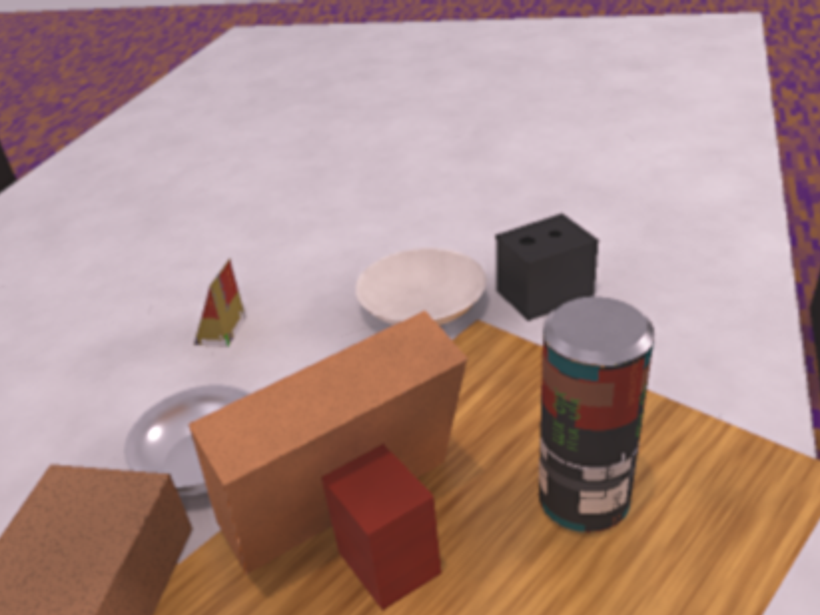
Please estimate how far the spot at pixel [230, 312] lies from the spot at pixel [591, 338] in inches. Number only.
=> 13.3
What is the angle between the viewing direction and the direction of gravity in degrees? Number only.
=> 55
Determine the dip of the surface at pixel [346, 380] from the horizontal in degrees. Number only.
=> 16
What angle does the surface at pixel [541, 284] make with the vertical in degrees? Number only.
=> 0
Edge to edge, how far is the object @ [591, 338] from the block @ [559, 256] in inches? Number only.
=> 6.2
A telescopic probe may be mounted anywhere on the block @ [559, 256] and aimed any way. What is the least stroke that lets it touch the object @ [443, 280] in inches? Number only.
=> 0.4
